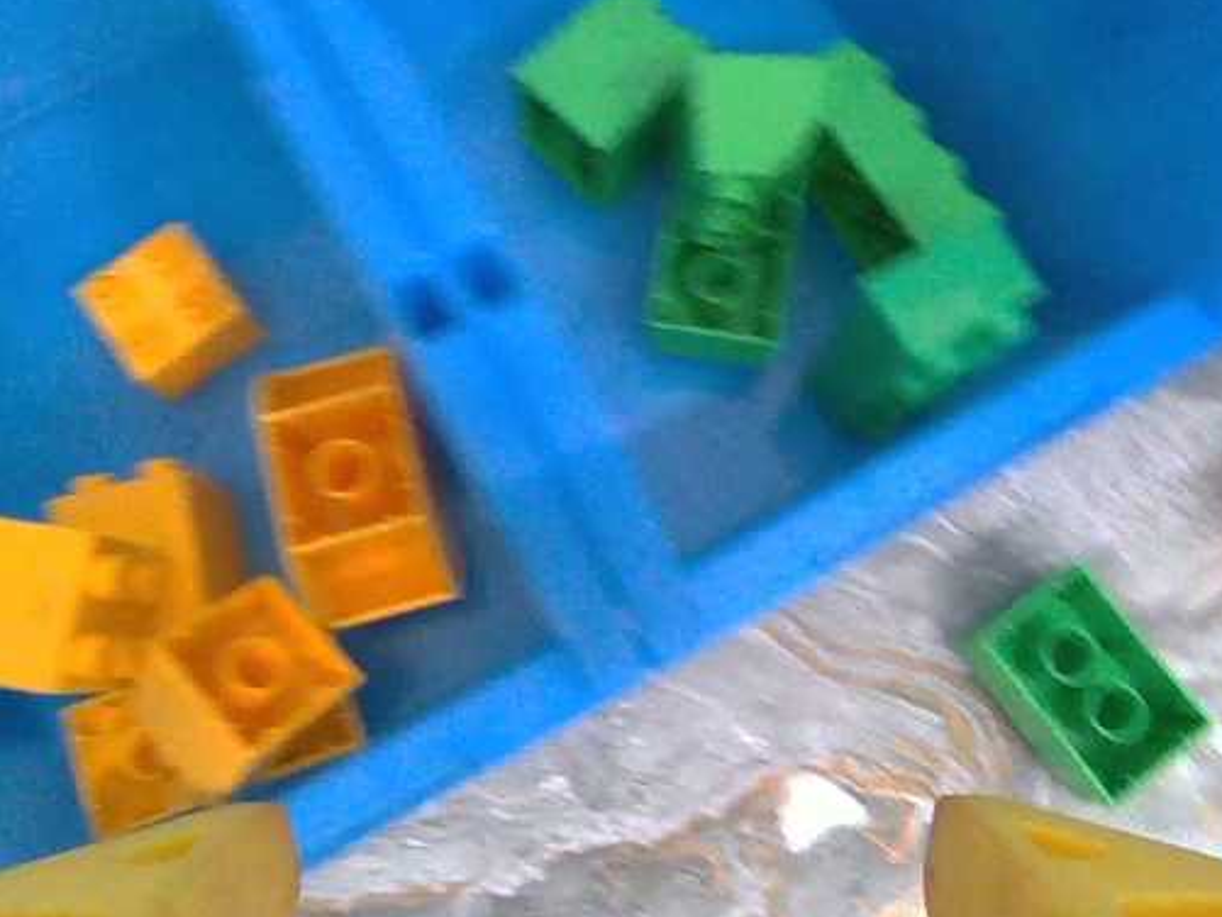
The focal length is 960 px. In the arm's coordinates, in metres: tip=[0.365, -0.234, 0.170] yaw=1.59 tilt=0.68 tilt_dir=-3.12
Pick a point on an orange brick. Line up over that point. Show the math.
Orange brick: at (357, 528)
Spot straight below the gripper: (612, 771)
Gap right in the image ≈ -0.057 m
Gap up in the image ≈ 0.055 m
Image right, in the arm's axes = (cos(yaw), sin(yaw)) = (cos(1.59), sin(1.59)) = (-0.019, 1.000)
Image up, in the arm's axes = (-sin(yaw), cos(yaw)) = (-1.000, -0.019)
Move = gap right · image right + gap up · image up = -0.057 · (-0.019, 1.000) + 0.055 · (-1.000, -0.019) = (-0.054, -0.058) m
Target = tip + move = (0.365, -0.234) + (-0.054, -0.058) = (0.311, -0.292) m
Distance to move = √((-0.054)² + (-0.058)²) = 0.079 m
Lined up already (within 0.02 m)? 0.079 ≥ 0.02, so no
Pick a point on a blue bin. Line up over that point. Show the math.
Blue bin: at (42, 84)
Spot straight below the gripper: (612, 771)
Gap right in the image ≈ -0.159 m
Gap up in the image ≈ 0.186 m
Image right, in the arm's axes = (cos(yaw), sin(yaw)) = (cos(1.59), sin(1.59)) = (-0.019, 1.000)
Image up, in the arm's axes = (-sin(yaw), cos(yaw)) = (-1.000, -0.019)
Move = gap right · image right + gap up · image up = -0.159 · (-0.019, 1.000) + 0.186 · (-1.000, -0.019) = (-0.183, -0.163) m
Target = tip + move = (0.365, -0.234) + (-0.183, -0.163) = (0.182, -0.397) m
Distance to move = √((-0.183)² + (-0.163)²) = 0.245 m
Lined up already (within 0.02 m)? 0.245 ≥ 0.02, so no
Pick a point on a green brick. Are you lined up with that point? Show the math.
Green brick: at (1074, 674)
Spot straight below the gripper: (612, 771)
Gap right in the image ≈ 0.109 m
Gap up in the image ≈ 0.023 m
Image right, in the arm's axes = (cos(yaw), sin(yaw)) = (cos(1.59), sin(1.59)) = (-0.019, 1.000)
Image up, in the arm's axes = (-sin(yaw), cos(yaw)) = (-1.000, -0.019)
Move = gap right · image right + gap up · image up = 0.109 · (-0.019, 1.000) + 0.023 · (-1.000, -0.019) = (-0.025, 0.109) m
Target = tip + move = (0.365, -0.234) + (-0.025, 0.109) = (0.340, -0.125) m
Distance to move = √((-0.025)² + 0.109²) = 0.112 m
Lined up (within 0.02 m)? 0.112 ≥ 0.02, so no
